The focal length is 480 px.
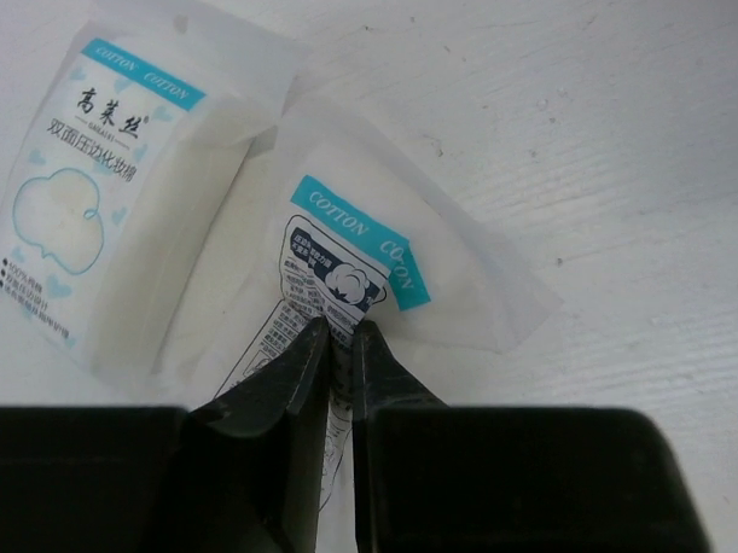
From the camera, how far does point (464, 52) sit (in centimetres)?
18.3

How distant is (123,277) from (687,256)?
207 mm

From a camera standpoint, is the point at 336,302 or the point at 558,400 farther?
the point at 558,400

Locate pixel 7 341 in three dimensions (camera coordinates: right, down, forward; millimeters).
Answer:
(-192, 34, 246)

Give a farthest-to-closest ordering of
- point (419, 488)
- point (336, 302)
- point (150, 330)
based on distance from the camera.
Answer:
point (150, 330) > point (336, 302) > point (419, 488)

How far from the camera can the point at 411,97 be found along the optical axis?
0.618ft

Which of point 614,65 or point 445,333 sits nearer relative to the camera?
point 445,333

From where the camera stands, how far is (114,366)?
0.19 meters

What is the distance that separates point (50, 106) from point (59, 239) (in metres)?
0.05

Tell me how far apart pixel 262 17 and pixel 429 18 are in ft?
0.23

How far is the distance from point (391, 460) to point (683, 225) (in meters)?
0.18

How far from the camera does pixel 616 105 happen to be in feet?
0.56

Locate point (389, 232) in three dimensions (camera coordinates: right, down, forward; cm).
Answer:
(0.6, -1.3, 13.9)

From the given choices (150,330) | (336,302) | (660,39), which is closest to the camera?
(336,302)

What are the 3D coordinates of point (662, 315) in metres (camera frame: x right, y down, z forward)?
(0.106, 0.014, 0.172)

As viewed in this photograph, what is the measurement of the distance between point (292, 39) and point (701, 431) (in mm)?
220

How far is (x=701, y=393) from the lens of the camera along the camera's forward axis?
0.17 metres

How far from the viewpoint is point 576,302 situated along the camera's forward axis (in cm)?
17.9

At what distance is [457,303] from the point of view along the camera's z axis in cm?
14.2

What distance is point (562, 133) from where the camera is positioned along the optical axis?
17.7cm

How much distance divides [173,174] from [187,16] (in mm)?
71

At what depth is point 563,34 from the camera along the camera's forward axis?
0.17 m
